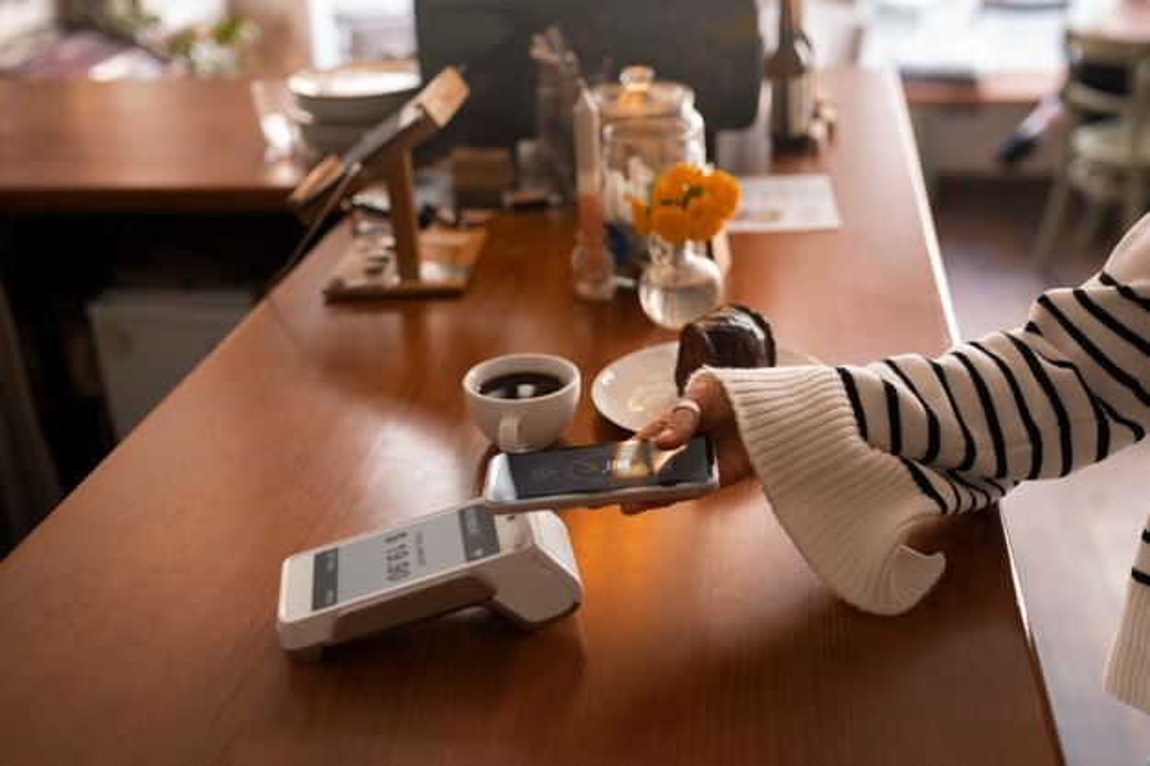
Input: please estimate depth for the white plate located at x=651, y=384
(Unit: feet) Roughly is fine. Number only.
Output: 5
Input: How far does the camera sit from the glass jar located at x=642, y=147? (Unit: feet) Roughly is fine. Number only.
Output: 6
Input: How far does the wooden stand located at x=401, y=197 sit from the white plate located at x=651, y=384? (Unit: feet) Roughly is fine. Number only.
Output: 1
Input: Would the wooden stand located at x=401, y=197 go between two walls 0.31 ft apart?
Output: no
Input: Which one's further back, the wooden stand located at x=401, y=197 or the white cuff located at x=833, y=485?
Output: wooden stand
